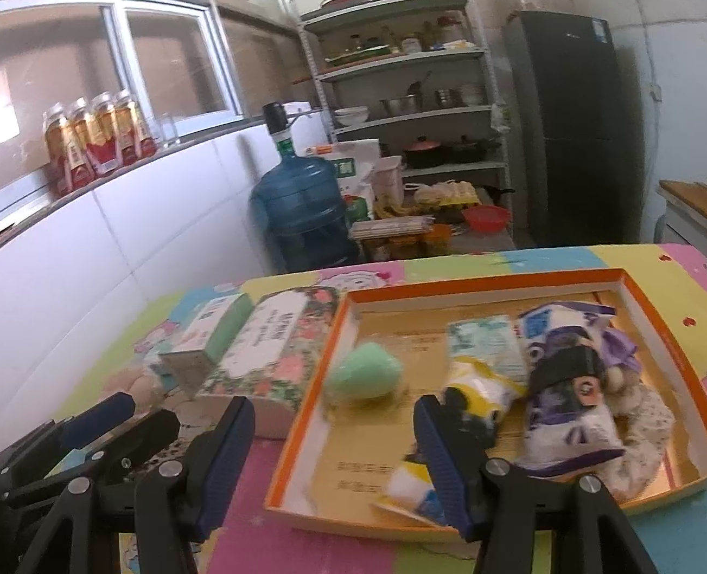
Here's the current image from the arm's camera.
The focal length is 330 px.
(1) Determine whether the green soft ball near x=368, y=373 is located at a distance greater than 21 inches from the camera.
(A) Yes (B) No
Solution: (B)
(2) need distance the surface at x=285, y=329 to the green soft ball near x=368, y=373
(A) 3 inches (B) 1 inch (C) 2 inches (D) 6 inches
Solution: (A)
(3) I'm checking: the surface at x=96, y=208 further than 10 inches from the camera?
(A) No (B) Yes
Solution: (B)
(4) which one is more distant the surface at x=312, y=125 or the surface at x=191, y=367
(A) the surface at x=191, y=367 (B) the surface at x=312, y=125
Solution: (B)
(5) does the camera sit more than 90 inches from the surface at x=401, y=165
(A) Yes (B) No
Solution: (B)
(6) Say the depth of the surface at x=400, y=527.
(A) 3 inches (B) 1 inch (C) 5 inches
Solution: (C)
